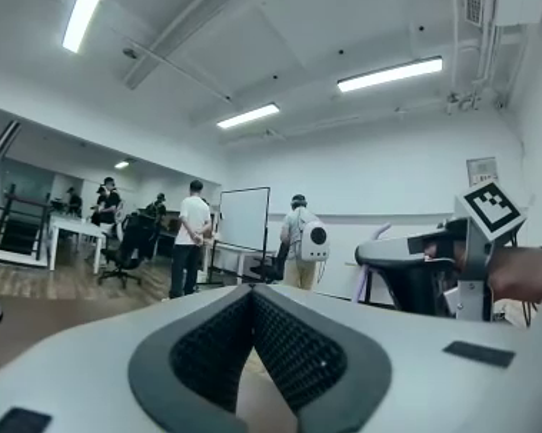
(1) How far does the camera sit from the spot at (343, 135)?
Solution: Roughly 3759 mm
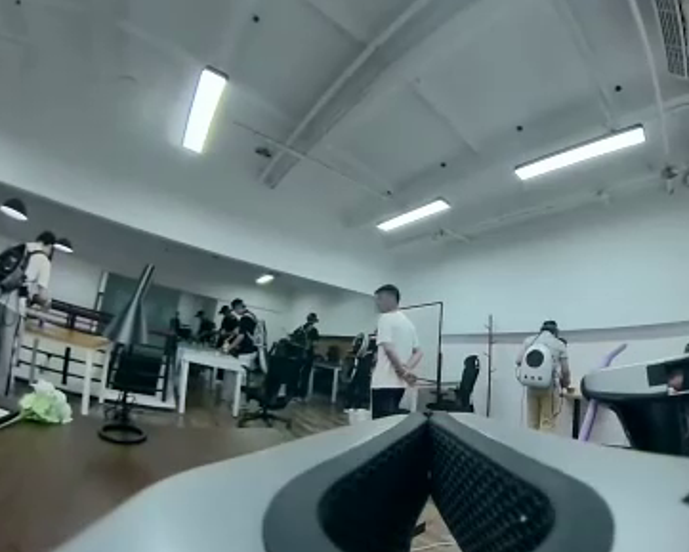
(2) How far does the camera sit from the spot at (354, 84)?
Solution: Roughly 2641 mm
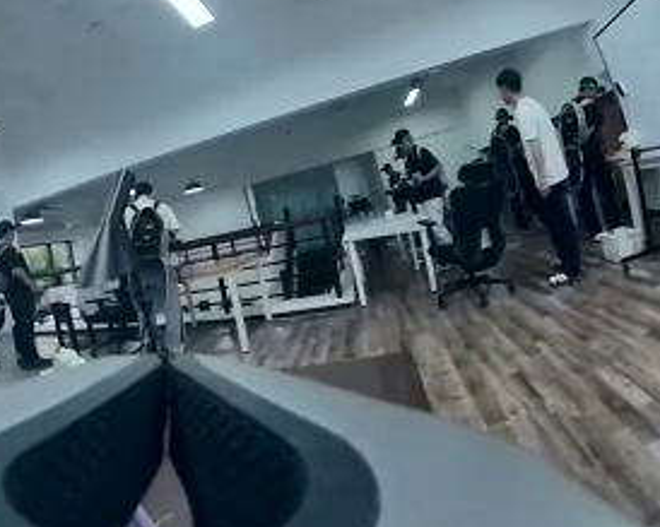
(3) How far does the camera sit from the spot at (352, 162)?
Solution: Roughly 5727 mm
